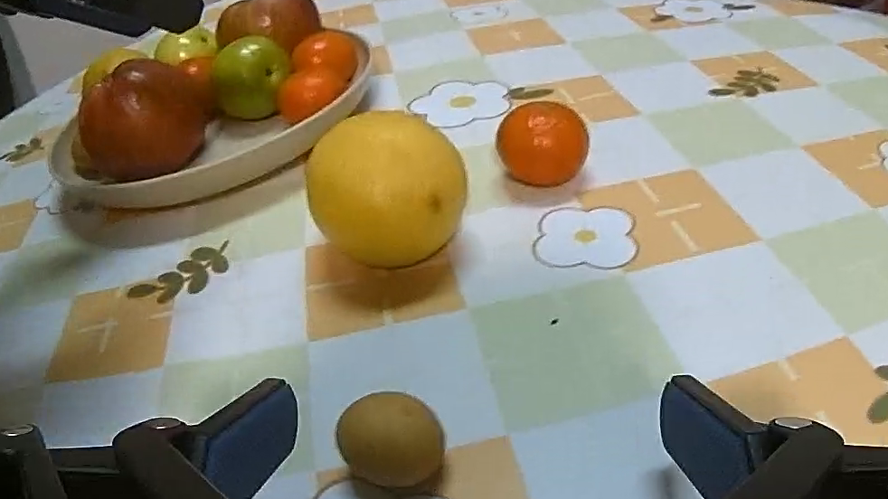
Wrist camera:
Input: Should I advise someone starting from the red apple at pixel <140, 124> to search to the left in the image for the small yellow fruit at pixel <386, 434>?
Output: no
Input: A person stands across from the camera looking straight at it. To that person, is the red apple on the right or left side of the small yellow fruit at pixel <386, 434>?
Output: right
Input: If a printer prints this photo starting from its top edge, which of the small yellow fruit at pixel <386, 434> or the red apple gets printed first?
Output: the red apple
